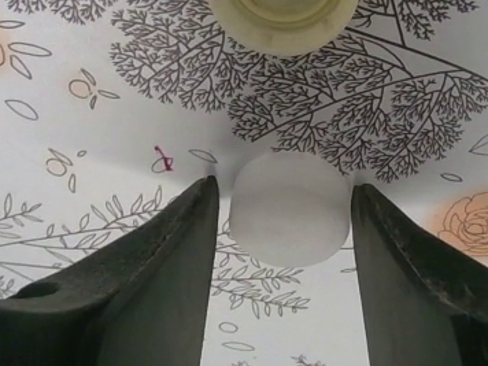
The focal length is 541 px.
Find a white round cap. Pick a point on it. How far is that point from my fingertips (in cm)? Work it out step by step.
Where the fingertips would meet: pixel (282, 192), depth ≈ 14.9 cm
White round cap: pixel (289, 208), depth ≈ 13.7 cm
Ahead = object depth - fingertip depth = 13.7 - 14.9 = -1.2 cm
Right of the fingertips ≈ 0.2 cm
Down from the fingertips ≈ 0.3 cm
Straight-line distance = √(ahead² + right² + down²) = √((-1.2)² + 0.2² + 0.3²) = 1.3 cm
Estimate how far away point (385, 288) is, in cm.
9.6
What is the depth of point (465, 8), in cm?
11.8
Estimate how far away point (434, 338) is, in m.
0.064
